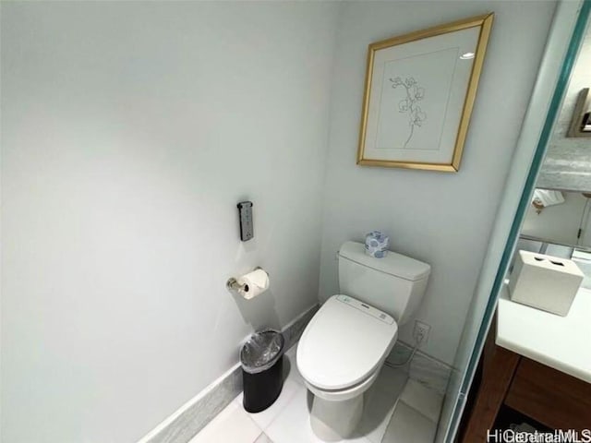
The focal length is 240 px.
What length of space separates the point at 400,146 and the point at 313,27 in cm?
68

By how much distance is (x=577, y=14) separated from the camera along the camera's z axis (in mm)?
373

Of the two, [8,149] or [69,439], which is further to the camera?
[69,439]

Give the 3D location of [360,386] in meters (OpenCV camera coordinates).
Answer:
(0.25, 0.62, 0.91)

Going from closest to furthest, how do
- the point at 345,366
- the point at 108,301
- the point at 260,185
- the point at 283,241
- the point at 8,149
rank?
the point at 8,149 < the point at 108,301 < the point at 345,366 < the point at 260,185 < the point at 283,241

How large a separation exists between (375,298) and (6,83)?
1404 millimetres

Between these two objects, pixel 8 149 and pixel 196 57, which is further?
pixel 196 57

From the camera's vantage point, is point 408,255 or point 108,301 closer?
point 108,301

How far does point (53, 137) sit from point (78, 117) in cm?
8

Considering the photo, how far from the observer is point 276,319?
143cm

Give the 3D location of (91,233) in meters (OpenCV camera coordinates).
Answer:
(-0.58, 0.03, 0.68)

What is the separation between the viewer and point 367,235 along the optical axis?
4.15 feet

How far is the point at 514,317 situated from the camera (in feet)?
2.51

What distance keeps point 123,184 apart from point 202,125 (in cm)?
32

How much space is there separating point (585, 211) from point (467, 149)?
1.45 feet

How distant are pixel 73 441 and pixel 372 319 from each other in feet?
3.82

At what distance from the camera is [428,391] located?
1.33 metres

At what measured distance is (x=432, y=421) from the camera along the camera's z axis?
1182mm

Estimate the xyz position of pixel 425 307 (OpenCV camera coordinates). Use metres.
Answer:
(0.70, 0.46, 1.29)

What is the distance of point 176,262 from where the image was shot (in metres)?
0.89

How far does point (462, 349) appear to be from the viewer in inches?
37.9

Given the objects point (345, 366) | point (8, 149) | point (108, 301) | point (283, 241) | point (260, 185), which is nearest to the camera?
point (8, 149)

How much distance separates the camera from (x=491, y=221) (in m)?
1.03
